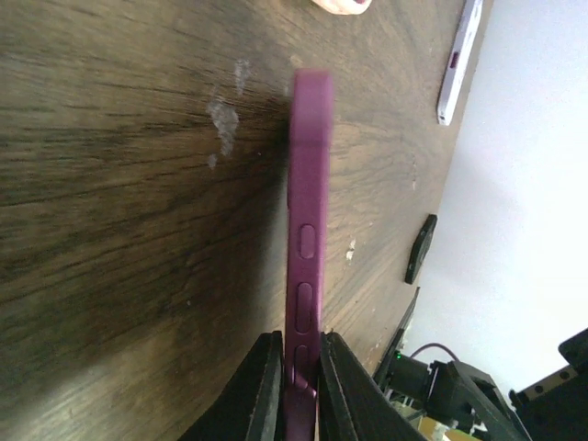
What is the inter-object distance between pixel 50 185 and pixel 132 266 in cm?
2.6

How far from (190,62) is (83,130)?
0.098 ft

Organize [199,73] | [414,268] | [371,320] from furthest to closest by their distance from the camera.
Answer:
1. [414,268]
2. [371,320]
3. [199,73]

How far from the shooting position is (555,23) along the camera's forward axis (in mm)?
691

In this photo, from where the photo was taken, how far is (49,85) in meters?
0.06

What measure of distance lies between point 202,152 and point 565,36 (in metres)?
0.87

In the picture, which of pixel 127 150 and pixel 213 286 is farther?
pixel 213 286

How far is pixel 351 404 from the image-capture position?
0.06 metres

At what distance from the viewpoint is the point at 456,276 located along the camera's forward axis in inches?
33.36

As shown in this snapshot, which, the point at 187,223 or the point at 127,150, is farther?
the point at 187,223

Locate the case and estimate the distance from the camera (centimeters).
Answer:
(309, 211), 7.6 centimeters

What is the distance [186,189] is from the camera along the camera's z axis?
0.09 m

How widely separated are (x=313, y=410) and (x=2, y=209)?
0.227ft

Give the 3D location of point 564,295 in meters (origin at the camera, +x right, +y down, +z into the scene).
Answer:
(0.565, 0.152, 0.754)

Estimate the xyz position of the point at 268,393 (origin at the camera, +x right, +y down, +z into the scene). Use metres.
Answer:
(-0.005, 0.031, 0.066)

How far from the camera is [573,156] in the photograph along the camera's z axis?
0.71 meters

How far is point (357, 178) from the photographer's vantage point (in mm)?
214

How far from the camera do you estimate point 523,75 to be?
0.72 meters
